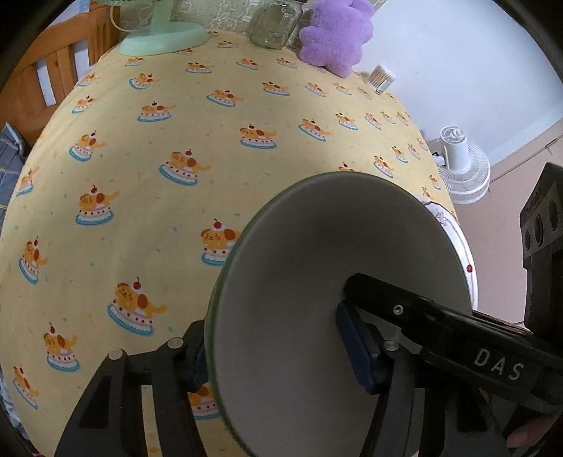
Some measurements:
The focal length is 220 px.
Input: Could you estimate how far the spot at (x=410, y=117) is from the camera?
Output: 43.3 cm
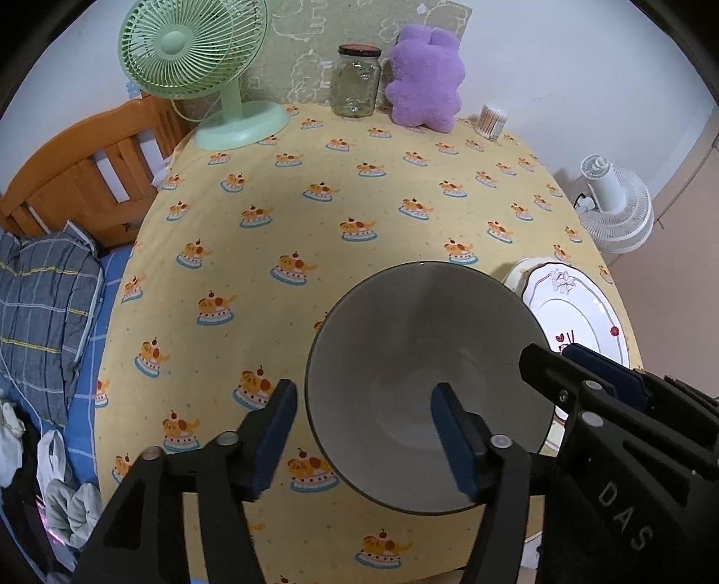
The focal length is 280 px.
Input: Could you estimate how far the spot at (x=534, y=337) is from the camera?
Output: 12.2 cm
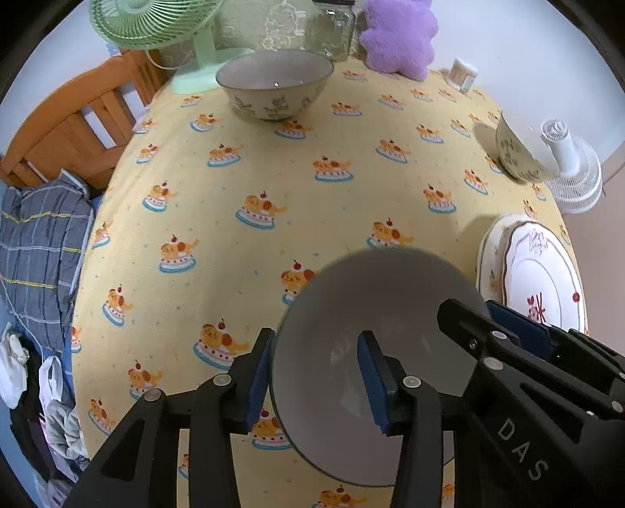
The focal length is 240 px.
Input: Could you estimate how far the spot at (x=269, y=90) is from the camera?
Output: 16.5 cm
